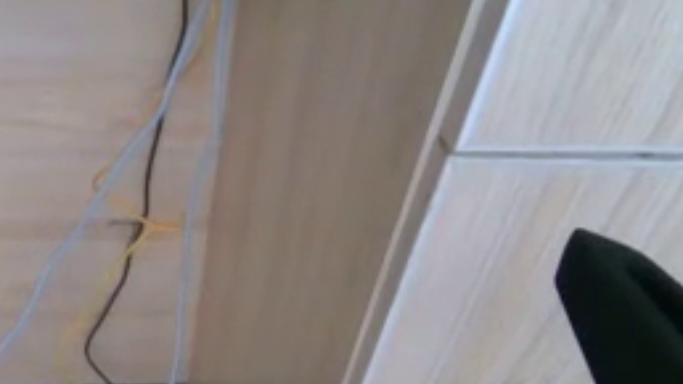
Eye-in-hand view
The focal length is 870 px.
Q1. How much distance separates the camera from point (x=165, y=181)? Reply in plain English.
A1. The z-distance from the camera to point (x=165, y=181) is 39.2 in.

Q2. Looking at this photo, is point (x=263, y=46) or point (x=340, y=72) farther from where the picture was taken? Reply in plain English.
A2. Between point (x=263, y=46) and point (x=340, y=72), the one lying at greater depth is point (x=263, y=46).

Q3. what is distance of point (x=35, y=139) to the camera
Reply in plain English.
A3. The distance between the lens and point (x=35, y=139) is 36.8 in.

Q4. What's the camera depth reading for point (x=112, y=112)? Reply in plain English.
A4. Along the camera's viewing axis, point (x=112, y=112) is 36.8 in out.

